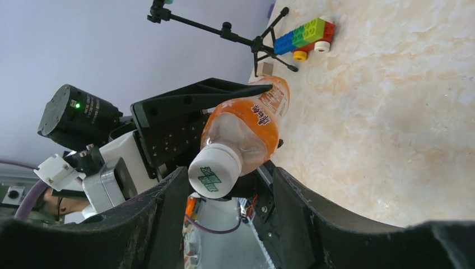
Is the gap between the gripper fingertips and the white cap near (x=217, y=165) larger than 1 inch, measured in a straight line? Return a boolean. False
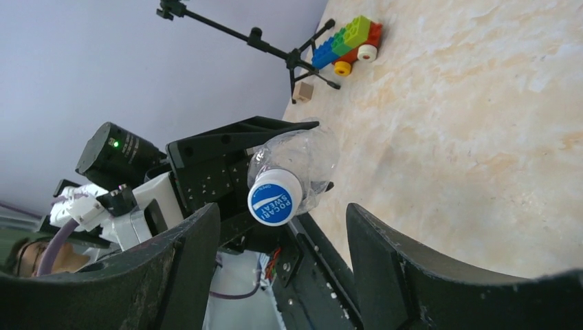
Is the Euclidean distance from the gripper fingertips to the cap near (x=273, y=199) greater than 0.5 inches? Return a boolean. True
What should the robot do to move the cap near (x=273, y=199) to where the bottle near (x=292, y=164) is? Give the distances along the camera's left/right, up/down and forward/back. Right: 0.4 inches, up: 0.8 inches and forward: 1.4 inches
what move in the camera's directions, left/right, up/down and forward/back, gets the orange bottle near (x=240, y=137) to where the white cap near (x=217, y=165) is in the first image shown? Left: 0.5 inches, down: 0.6 inches and back: 1.2 inches
